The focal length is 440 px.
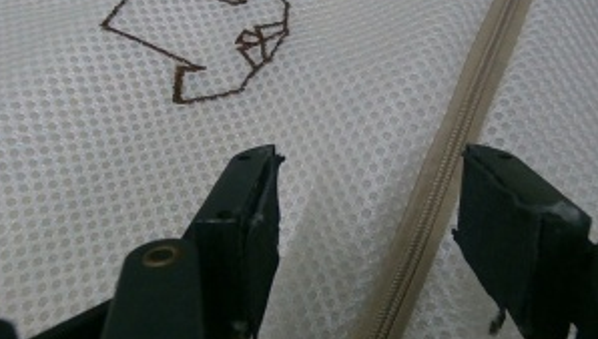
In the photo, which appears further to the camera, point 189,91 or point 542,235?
point 189,91

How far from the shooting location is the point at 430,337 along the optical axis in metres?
0.130

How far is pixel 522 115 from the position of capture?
0.477ft

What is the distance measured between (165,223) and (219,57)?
0.230 feet

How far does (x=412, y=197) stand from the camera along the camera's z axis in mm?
142

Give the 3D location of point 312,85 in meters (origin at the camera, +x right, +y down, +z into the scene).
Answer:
(0.005, -0.033, 0.169)

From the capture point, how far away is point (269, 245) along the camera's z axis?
8.5 centimetres

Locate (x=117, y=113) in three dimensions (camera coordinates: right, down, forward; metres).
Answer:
(-0.068, -0.022, 0.170)

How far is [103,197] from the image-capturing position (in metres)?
0.160

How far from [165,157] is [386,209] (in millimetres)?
83

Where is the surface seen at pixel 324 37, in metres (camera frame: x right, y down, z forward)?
(0.011, -0.055, 0.179)

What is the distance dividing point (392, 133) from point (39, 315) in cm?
12.8

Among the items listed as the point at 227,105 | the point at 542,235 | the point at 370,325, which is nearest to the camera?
the point at 542,235

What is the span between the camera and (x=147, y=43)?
0.597ft

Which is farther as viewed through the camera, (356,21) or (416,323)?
(356,21)

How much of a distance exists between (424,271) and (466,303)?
15mm

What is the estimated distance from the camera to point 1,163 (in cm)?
16.2

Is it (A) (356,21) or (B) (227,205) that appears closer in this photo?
(B) (227,205)

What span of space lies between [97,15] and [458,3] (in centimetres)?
15.3

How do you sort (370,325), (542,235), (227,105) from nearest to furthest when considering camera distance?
1. (542,235)
2. (370,325)
3. (227,105)

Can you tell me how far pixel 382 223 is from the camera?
0.140 meters

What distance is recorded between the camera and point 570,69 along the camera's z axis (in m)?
0.150

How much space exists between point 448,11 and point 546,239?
5.19 inches
